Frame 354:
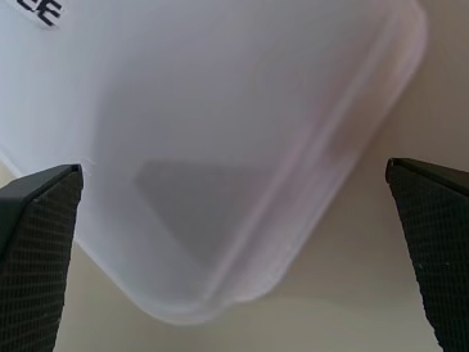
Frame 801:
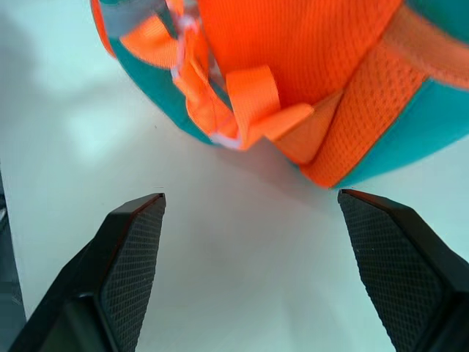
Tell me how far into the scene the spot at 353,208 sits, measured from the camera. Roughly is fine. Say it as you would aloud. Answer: Four inches.
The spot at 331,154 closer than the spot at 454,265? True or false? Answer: False.
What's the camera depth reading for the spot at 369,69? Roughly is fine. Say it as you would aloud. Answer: Four inches.
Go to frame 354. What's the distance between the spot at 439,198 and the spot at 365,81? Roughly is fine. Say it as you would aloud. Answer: One inch.
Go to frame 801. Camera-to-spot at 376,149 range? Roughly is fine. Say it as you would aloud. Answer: Four inches.
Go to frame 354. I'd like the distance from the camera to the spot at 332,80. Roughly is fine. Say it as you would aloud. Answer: Four inches.
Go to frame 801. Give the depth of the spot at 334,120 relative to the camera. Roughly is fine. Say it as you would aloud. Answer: Four inches.
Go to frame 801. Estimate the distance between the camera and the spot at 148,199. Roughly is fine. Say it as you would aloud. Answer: Four inches.
